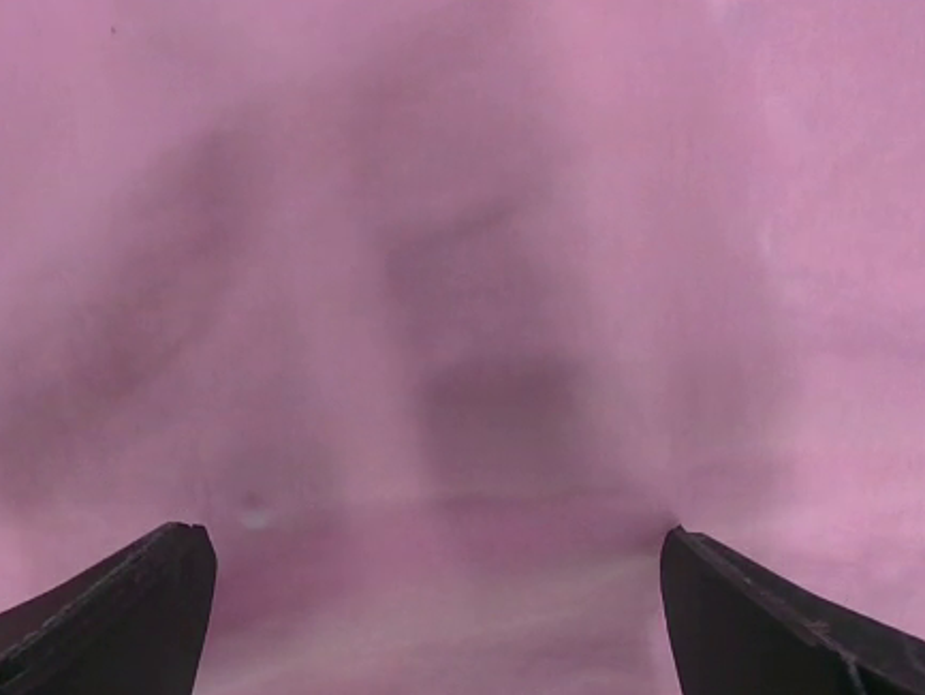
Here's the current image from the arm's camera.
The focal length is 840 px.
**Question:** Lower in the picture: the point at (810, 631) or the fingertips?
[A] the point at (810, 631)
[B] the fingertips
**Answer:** [A]

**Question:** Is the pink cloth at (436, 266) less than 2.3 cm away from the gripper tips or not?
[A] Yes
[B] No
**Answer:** [B]

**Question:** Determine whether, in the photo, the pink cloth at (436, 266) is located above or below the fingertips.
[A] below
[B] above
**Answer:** [B]

